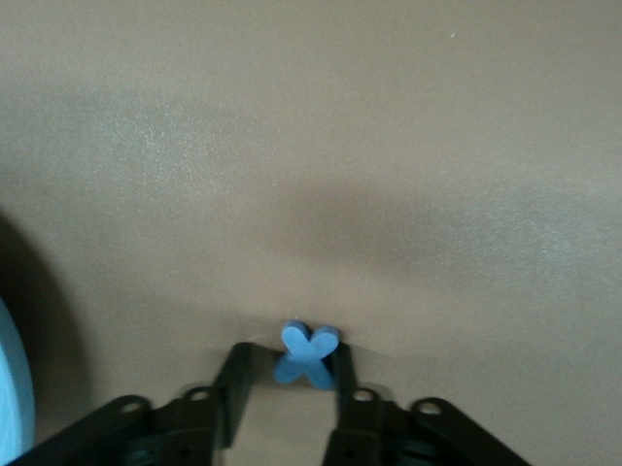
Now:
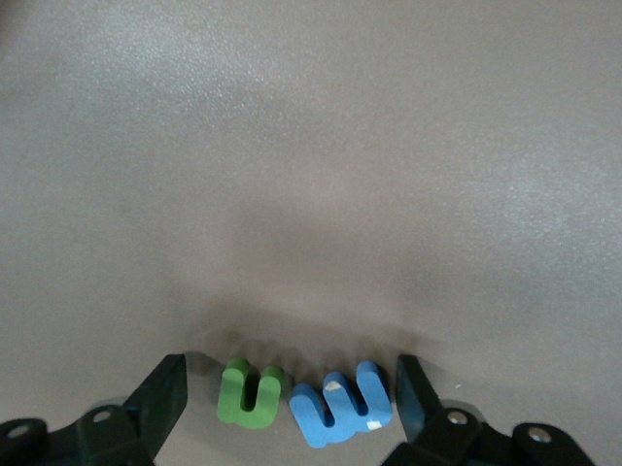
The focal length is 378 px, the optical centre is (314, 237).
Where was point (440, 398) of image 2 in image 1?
on the gripper
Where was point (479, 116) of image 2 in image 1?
out of view
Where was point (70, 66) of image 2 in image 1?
out of view
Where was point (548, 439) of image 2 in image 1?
on the gripper
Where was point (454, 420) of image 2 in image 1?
on the gripper
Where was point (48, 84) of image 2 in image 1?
out of view
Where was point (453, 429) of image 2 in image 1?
on the gripper
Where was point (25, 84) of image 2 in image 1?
out of view
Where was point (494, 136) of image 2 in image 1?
out of view
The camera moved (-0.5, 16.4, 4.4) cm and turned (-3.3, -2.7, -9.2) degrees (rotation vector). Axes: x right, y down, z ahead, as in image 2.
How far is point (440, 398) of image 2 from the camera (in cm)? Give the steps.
Same point in image 1: it moves with the camera, so can't triangulate
Depth by eye ~ 14.3 cm
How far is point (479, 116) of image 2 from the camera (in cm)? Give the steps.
Same point in image 1: out of view, so can't triangulate
Depth by eye ~ 12.3 cm
